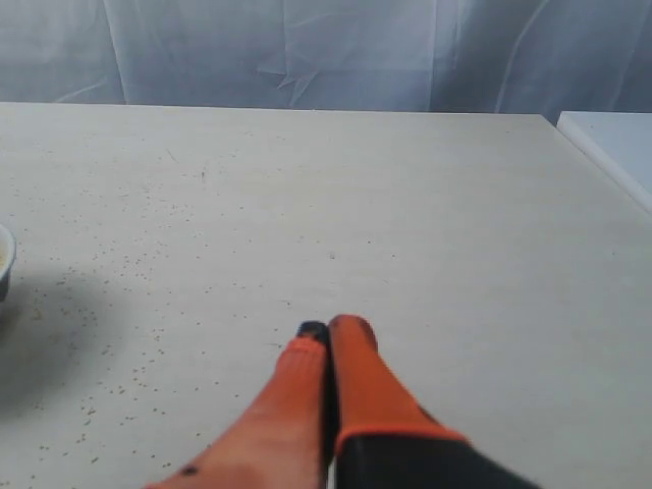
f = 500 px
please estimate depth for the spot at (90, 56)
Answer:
74.2 centimetres.
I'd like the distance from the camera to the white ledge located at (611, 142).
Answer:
60.3 centimetres.
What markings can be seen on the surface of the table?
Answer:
The surface is dotted with small dark and brownish specks, mostly on the left side.
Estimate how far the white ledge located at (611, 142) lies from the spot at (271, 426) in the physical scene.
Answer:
64.6 centimetres.
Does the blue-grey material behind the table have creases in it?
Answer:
Yes, it has visible creases.
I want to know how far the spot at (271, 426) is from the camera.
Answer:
7.5 centimetres.
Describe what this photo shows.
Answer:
A mostly empty pale tabletop fills the view, with orange and black gripper fingers reaching in from the bottom. A round, white-rimmed object is partly visible at the left edge. Behind the table hangs a wrinkled blue-grey sheet, and a white surface sits at the right.
